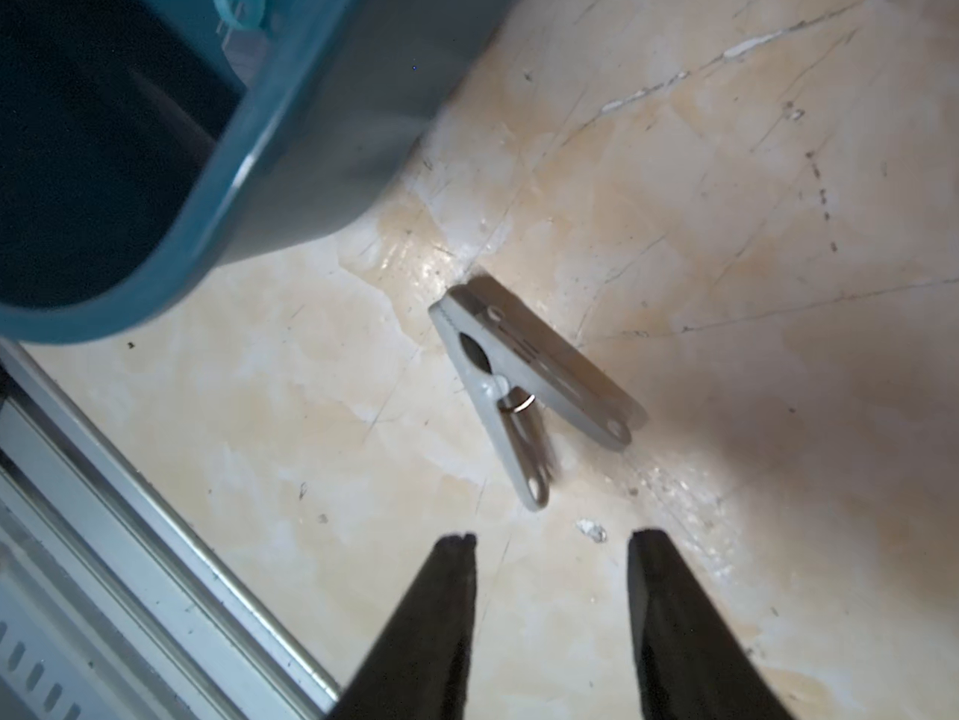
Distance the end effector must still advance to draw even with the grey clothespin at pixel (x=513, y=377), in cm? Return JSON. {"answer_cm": 3.6}
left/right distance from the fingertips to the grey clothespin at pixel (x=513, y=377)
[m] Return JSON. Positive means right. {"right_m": -0.012}
